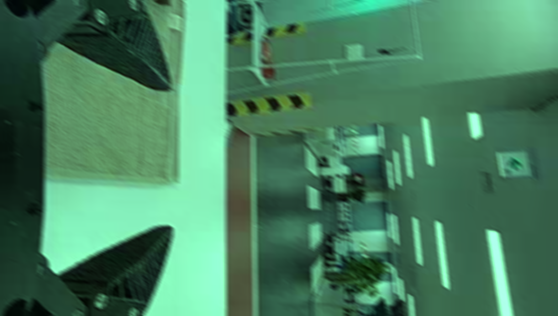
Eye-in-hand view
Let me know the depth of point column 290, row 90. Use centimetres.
Around 226 centimetres.
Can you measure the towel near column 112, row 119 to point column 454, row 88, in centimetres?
Around 231 centimetres.
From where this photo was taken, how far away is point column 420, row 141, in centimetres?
Around 696 centimetres.
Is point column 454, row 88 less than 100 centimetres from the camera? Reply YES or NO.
NO.
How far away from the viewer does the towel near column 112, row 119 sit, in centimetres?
Around 35 centimetres.
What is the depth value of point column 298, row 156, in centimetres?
Around 593 centimetres.
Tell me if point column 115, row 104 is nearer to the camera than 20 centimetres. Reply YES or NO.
NO.
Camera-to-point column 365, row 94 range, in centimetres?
Around 213 centimetres.
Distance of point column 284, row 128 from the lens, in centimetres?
Around 289 centimetres.
